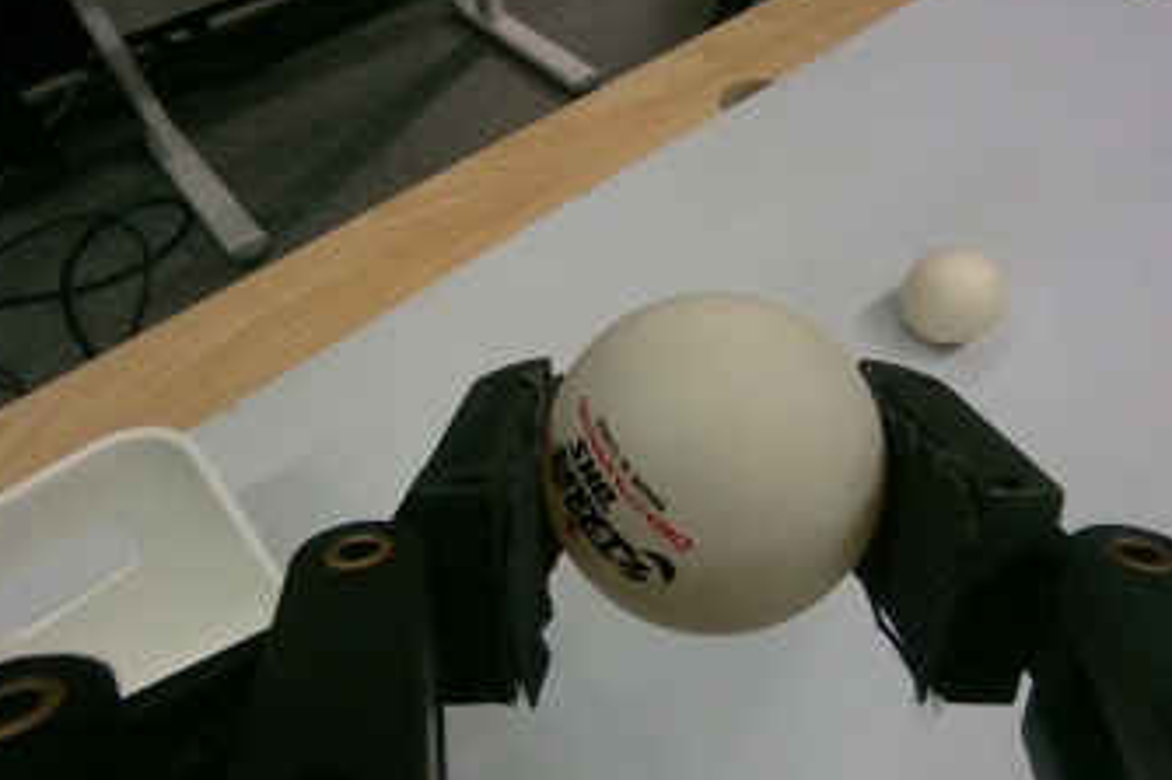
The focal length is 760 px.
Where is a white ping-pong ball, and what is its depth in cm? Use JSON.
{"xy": [711, 424], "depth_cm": 8.0}
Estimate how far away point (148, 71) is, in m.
1.709
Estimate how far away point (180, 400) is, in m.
0.351
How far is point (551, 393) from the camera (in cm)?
9.9
